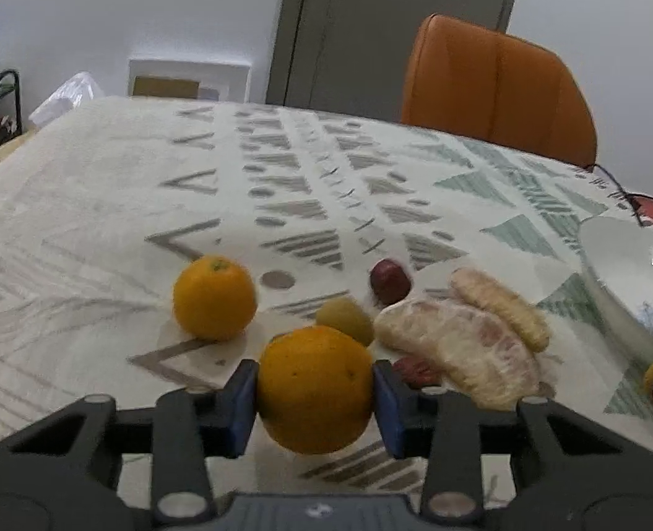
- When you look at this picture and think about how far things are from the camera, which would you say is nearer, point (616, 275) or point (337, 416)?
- Point (337, 416).
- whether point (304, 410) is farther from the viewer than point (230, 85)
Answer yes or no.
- No.
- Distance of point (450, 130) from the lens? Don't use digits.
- Seventy-five centimetres.
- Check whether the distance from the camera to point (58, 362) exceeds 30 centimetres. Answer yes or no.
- No.
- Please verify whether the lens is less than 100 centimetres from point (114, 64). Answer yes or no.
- No.
